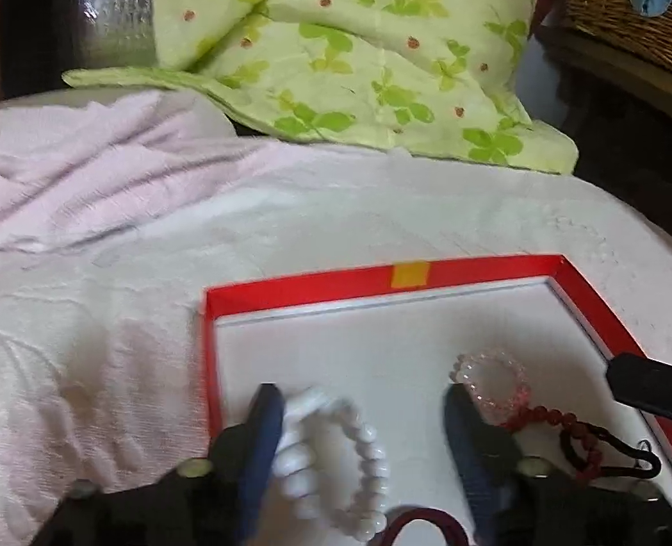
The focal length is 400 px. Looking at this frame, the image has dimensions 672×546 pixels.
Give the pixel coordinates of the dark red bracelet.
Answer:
(553,420)

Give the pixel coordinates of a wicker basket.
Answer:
(669, 20)

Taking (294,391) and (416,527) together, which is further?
(294,391)

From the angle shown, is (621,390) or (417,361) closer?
(621,390)

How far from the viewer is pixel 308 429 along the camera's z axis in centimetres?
17.8

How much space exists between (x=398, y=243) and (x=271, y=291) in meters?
0.136

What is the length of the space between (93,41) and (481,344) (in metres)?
0.862

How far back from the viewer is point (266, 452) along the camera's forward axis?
3.74 inches

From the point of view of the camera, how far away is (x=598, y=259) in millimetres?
351

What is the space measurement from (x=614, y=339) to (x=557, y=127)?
2.984ft

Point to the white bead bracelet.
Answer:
(355,462)

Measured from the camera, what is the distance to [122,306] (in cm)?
23.3

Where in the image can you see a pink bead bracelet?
[492, 382]

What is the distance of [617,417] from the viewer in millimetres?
192

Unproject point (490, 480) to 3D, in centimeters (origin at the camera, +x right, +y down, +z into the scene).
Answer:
(3.3, 4.4, 7.1)

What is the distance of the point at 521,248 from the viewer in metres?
0.337

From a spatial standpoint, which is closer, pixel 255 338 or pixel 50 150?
pixel 255 338

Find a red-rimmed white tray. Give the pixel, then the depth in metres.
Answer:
(361,279), 0.235 metres

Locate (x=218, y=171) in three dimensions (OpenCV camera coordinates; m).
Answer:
(-0.117, -0.101, 0.371)

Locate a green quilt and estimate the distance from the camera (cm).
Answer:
[348, 0], 54.8 cm

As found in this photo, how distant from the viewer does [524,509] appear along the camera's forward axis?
2.46 inches

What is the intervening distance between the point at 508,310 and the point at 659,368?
0.456ft

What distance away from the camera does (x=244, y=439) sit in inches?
3.53
